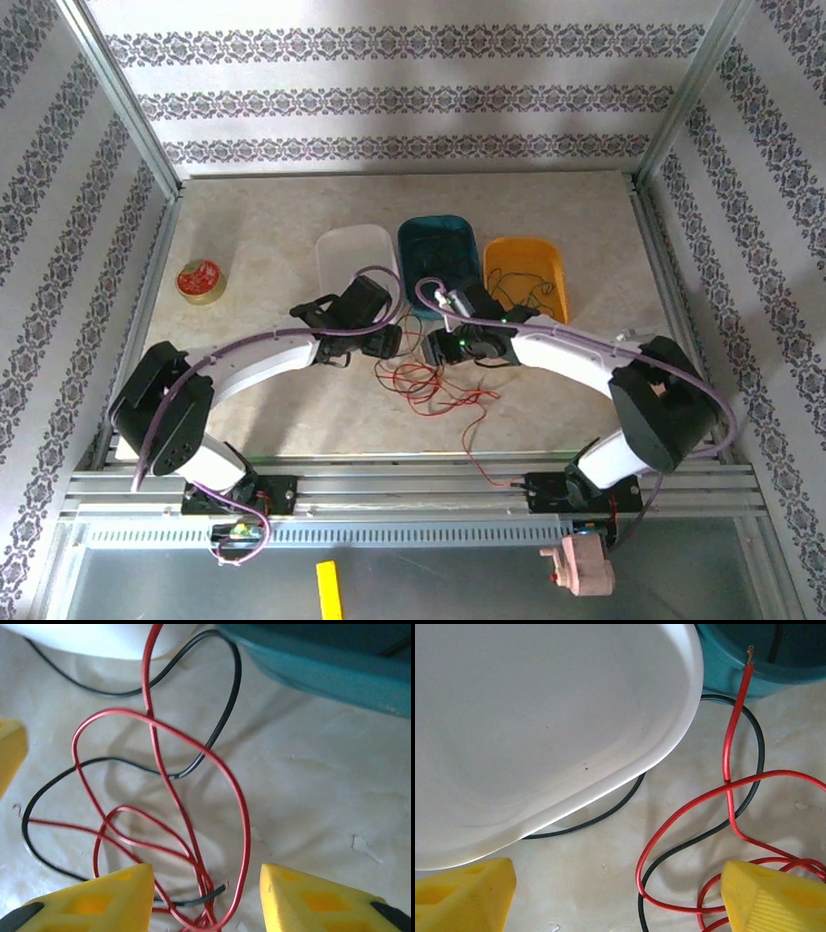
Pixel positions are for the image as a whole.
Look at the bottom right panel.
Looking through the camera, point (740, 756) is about 17.2 cm away.
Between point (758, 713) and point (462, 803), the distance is 20.3 cm.
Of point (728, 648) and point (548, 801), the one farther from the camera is point (548, 801).
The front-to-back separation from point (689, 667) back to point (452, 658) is 5.6 cm.
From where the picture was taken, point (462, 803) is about 15.4 cm away.
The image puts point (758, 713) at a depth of 17.5 cm.
